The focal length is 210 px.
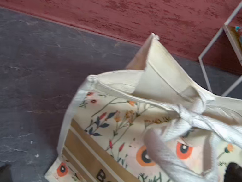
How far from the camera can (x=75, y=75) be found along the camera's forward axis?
1.897ft

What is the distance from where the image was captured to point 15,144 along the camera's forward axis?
0.439m

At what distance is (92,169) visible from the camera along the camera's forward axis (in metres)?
0.338

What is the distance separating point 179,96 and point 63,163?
26.6 cm

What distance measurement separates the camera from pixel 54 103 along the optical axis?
20.24 inches

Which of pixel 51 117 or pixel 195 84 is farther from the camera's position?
pixel 51 117

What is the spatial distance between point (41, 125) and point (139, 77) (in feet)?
0.971

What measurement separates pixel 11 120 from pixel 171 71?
35.5cm

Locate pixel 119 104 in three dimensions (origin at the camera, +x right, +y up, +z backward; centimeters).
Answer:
(-0.2, -1.3, -27.1)

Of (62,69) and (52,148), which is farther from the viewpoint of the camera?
(62,69)

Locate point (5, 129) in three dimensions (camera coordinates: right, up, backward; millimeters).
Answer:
(-236, -69, -445)

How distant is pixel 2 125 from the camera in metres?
0.447

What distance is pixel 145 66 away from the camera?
27.6cm

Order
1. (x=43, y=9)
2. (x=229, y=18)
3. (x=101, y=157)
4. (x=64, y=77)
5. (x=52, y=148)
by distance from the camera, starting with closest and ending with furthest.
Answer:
(x=101, y=157) → (x=52, y=148) → (x=64, y=77) → (x=43, y=9) → (x=229, y=18)

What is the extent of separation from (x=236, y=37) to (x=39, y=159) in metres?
0.651

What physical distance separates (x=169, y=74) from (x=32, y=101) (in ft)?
1.137

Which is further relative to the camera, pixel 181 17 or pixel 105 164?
pixel 181 17

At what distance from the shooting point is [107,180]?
0.326 metres

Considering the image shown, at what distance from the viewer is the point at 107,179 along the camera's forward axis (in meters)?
0.326

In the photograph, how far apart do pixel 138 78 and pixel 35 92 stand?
0.330 metres

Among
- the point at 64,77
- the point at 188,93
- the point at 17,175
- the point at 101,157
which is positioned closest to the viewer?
the point at 188,93

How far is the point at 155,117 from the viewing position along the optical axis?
0.264m

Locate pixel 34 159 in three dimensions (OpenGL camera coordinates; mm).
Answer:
(-169, -121, -437)
